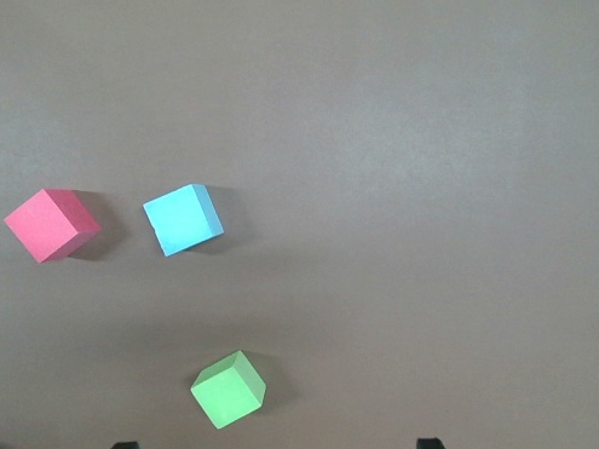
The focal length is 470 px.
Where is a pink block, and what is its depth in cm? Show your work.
Location: (51, 224)
Endpoints: (24, 245), (81, 202)
Span in pixels = √((81 - 24)² + (245 - 202)²) = 71 px
Real span ≈ 7.9 cm
Distance from the camera = focal length × real span / span in pixels = 470 × 7.9 / 71 = 52.3 cm
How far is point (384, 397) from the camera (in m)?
0.594
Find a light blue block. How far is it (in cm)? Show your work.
Location: (183, 218)
Endpoints: (154, 230), (212, 206)
Span in pixels = √((212 - 154)² + (230 - 206)²) = 63 px
Real span ≈ 6.8 cm
Distance from the camera = focal length × real span / span in pixels = 470 × 6.8 / 63 = 50.7 cm
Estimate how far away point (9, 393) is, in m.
0.604
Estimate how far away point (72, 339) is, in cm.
59.0
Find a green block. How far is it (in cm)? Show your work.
Location: (229, 389)
Endpoints: (202, 408), (257, 371)
Span in pixels = √((257 - 202)² + (408 - 371)²) = 66 px
Real span ≈ 7.8 cm
Distance from the camera = focal length × real span / span in pixels = 470 × 7.8 / 66 = 55.5 cm
